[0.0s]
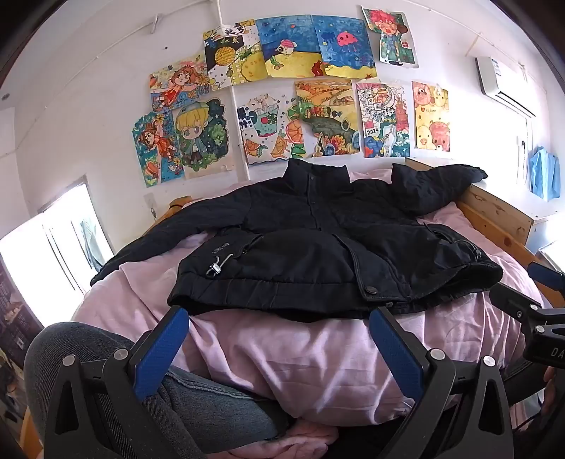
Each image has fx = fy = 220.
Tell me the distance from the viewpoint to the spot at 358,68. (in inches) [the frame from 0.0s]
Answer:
26.4 in or so.
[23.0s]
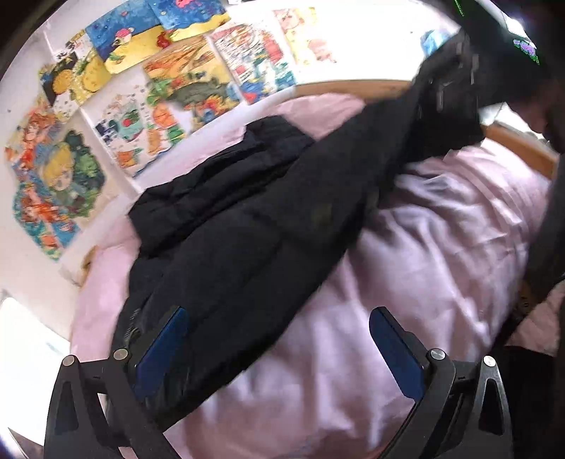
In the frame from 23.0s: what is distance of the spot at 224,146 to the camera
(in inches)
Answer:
Around 26.1 in.
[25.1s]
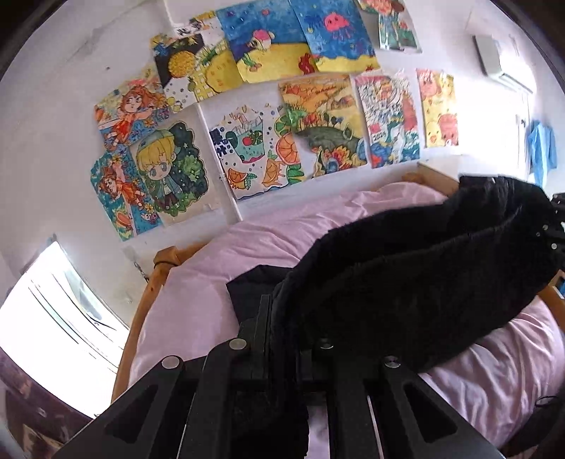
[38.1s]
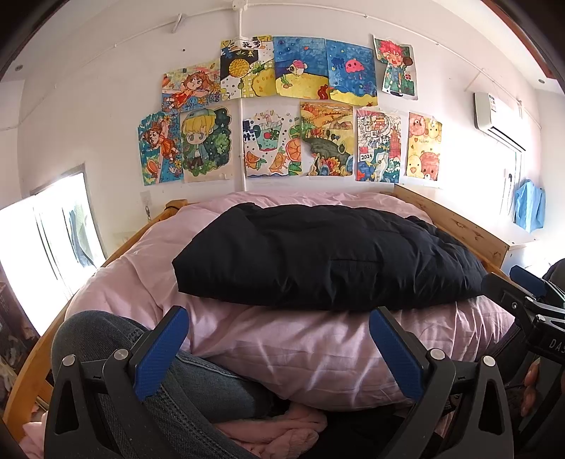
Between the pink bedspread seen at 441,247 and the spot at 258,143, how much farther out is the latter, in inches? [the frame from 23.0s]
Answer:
Close to 10.9 in.
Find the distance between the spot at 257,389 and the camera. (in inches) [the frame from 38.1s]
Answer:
Estimated at 9.9 in.
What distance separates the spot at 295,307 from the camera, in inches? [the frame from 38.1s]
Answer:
10.0 in, roughly.
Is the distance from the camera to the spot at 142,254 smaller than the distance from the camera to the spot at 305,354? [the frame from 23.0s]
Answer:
Nope
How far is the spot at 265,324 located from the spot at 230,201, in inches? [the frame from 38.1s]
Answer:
The distance is about 24.1 in.
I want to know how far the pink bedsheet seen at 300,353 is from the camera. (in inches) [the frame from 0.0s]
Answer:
The depth is 8.6 in.
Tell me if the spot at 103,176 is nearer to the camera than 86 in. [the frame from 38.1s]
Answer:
Yep
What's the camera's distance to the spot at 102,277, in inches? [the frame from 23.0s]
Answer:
Estimated at 15.0 in.
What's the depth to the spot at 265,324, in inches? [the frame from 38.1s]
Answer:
Its depth is about 10.2 in.
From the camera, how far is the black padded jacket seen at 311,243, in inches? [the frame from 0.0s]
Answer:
It's roughly 11.0 in from the lens.
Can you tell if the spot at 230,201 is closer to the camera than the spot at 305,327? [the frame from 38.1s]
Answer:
Nope
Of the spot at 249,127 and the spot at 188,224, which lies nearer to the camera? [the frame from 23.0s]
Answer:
That would be the spot at 188,224.
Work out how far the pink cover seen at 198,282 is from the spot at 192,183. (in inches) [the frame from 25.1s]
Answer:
About 14.4 in, straight-line.
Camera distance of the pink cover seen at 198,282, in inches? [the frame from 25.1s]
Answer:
It's 21.4 in away.
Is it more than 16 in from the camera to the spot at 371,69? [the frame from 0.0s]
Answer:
Yep
